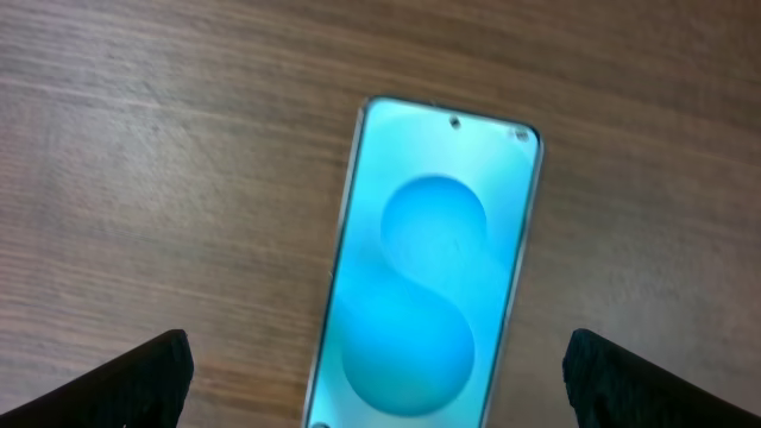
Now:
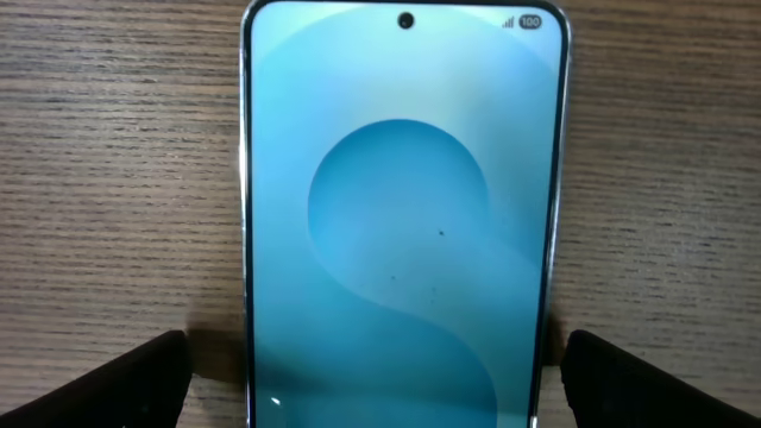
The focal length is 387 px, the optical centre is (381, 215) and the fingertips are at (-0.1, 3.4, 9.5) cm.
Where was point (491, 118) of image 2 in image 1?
[494, 183]
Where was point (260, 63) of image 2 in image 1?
[371, 133]
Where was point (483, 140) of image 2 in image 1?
[487, 195]
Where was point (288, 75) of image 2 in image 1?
[385, 142]
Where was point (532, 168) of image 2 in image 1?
[511, 215]
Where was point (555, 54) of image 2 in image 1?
[533, 154]
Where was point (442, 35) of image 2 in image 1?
[474, 134]
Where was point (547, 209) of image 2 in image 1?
[518, 240]
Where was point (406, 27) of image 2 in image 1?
[455, 128]
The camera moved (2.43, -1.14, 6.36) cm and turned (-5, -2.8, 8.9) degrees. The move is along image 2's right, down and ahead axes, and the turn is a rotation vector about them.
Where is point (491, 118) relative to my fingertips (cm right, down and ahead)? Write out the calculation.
In image 1: (494, 183)
Lens distortion: small, but the point shifts too little to triangulate reliably
Depth ≈ 8.7 cm
Right of the camera = (x - centre x) × depth / focal length = (491 - 381) × 8.7 / 387 = 2.5 cm
Down from the camera = (y - centre y) × depth / focal length = (118 - 215) × 8.7 / 387 = -2.2 cm
From the fingertips = (right, down, depth) - fingertips = (2.5, -2.2, 8.7) - (-0.1, 3.4, 9.5) = (2.6, -5.6, -0.8) cm
Would closing now pinch that exact spot? no
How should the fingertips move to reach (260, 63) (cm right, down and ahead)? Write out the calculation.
In image 1: (371, 133)
Lens distortion: small
Corrected for the turn = (371, 133) rotated by (5, 2.8, -8.9) degrees = (374, 98)
Disparity in x = 374 - 260 = 114 px
Pixels from centre = 374 - 381 = -7 px
Depth = (focal length × move right - pixels from centre × move ahead) / disparity = (387 × 2.43 - (-7) × 6.36) / 114 = (940.41 - (-44.52)) / 114 = 984.93 / 114 = 8.6 cm
Right of the camera = (x - centre x) × depth / focal length = (260 - 381) × 8.6 / 387 = -2.7 cm
Down from the camera = (y - centre y) × depth / focal length = (63 - 215) × 8.6 / 387 = -3.4 cm
From the fingertips = (right, down, depth) - fingertips = (-2.7, -3.4, 8.6) - (-0.1, 3.4, 9.5) = (-2.6, -6.8, -0.9) cm
Would closing now pinch that exact spot? no
